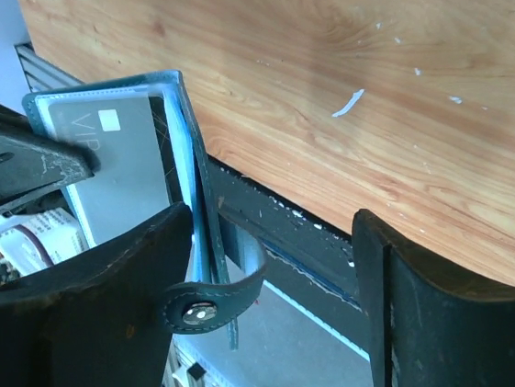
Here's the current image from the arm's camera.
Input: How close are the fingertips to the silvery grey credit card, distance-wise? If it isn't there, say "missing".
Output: 9.3 centimeters
